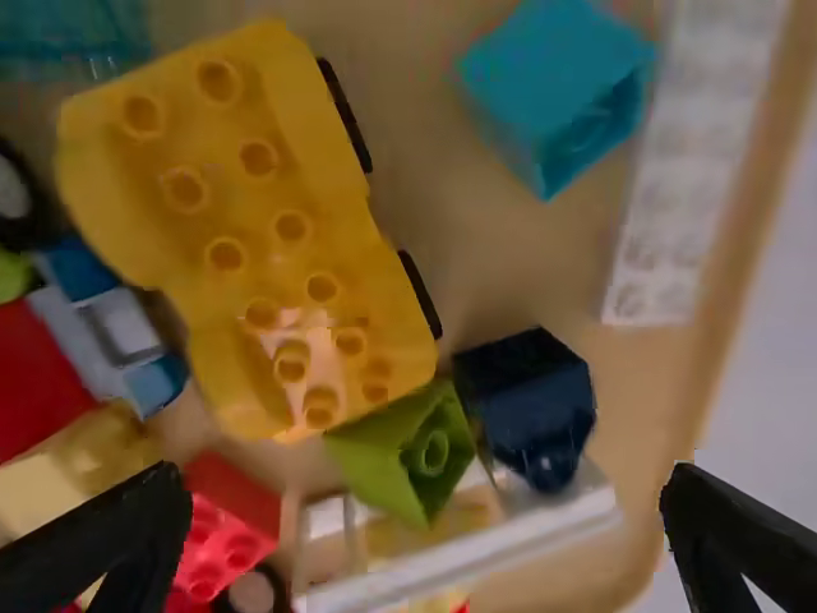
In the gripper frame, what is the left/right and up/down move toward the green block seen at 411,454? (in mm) Move the gripper 3 millimeters left and 30 millimeters down.
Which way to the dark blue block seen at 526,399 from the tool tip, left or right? Looks like right.
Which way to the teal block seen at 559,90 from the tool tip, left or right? Looks like right.
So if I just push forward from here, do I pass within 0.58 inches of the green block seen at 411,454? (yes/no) No
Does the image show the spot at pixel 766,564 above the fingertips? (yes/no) No.
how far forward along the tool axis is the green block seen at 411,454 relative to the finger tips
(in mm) 44 millimeters or so.
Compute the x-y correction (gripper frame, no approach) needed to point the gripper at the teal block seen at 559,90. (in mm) Aligning the claw with the teal block seen at 559,90 in the gripper frame takes 33 millimeters right and 68 millimeters up.
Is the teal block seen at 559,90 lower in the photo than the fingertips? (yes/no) No.
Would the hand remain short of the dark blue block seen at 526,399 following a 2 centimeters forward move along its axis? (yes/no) Yes
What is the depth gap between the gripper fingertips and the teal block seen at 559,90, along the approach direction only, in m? Roughly 0.061 meters ahead of the tips.
